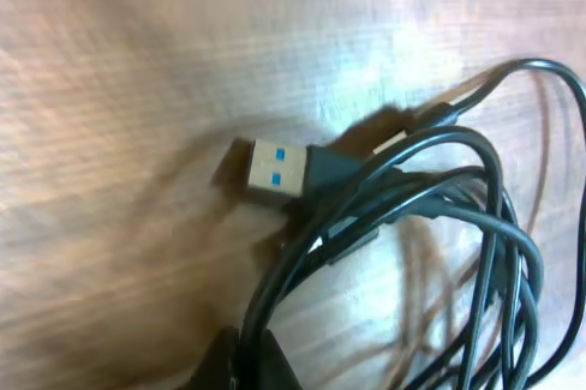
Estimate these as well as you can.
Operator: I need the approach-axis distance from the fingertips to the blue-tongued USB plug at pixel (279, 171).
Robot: 13 mm in the pointing direction.
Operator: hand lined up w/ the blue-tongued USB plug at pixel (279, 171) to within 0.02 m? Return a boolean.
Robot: False
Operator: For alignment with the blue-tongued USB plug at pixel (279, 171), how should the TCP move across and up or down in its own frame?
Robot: Move the gripper 8 mm to the right and 41 mm up.
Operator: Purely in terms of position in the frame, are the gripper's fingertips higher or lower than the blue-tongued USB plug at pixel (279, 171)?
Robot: The gripper's fingertips are lower in the frame.
